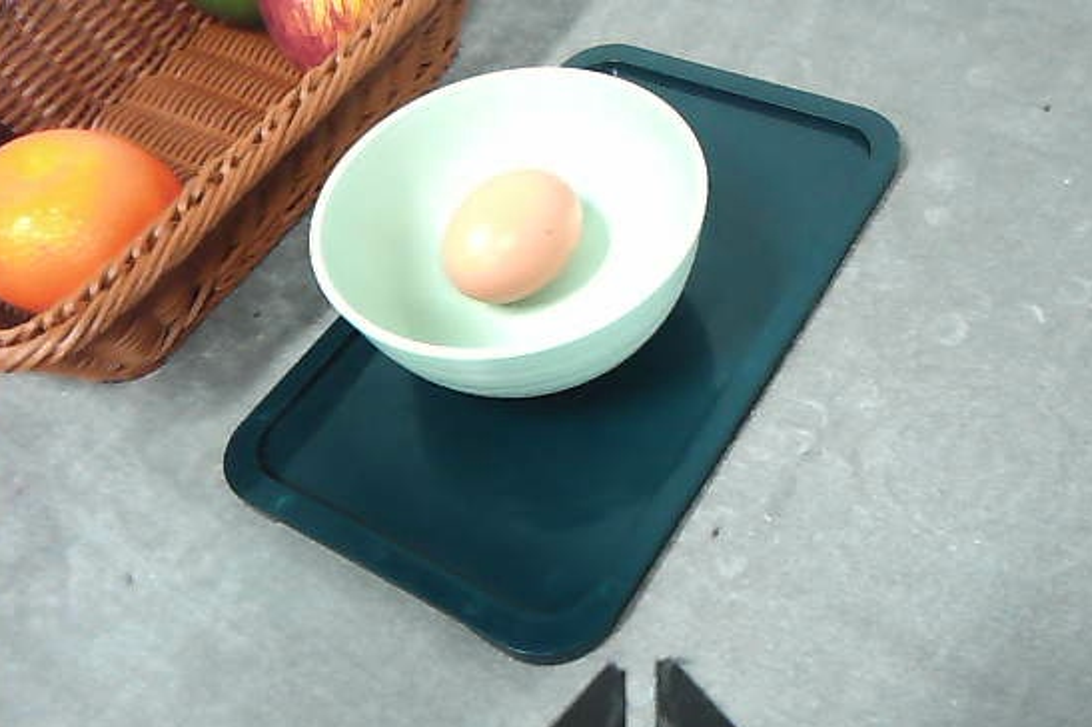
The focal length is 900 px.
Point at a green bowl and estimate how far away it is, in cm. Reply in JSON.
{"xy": [400, 242], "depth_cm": 32.1}
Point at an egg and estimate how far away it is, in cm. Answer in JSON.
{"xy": [510, 234], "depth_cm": 31.6}
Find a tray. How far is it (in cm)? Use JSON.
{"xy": [563, 500], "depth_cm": 31.0}
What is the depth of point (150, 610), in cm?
31.1
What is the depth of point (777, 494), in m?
0.31
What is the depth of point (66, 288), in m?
0.32
